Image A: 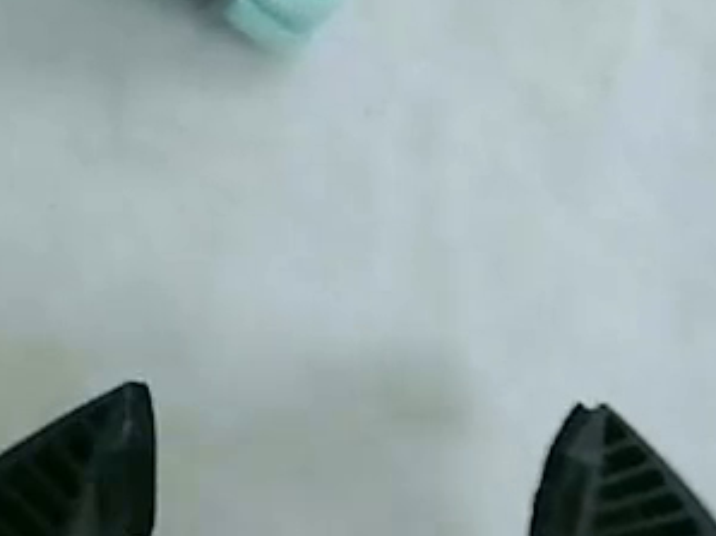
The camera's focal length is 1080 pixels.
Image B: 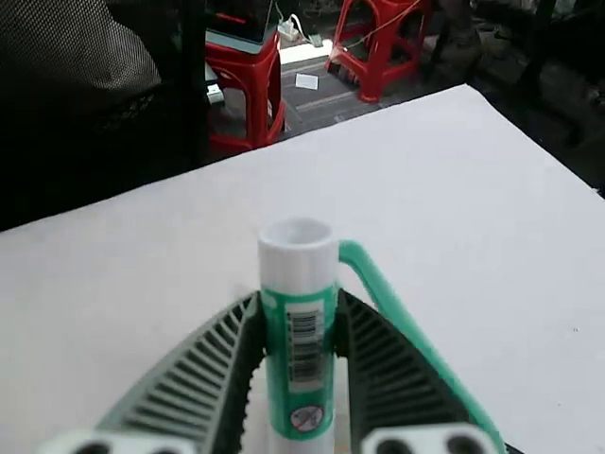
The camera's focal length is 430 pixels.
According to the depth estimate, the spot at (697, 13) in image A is 7.0 inches from the camera.
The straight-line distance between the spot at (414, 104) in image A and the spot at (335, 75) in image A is 0.5 inches.
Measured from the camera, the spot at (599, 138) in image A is 6.8 inches away.
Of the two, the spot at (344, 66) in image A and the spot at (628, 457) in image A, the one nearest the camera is the spot at (628, 457) in image A.
